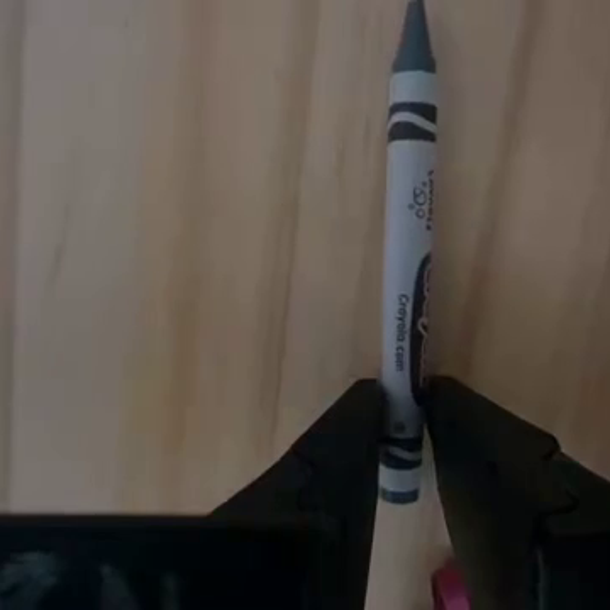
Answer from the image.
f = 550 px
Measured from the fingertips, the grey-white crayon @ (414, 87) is 0.059 meters away.
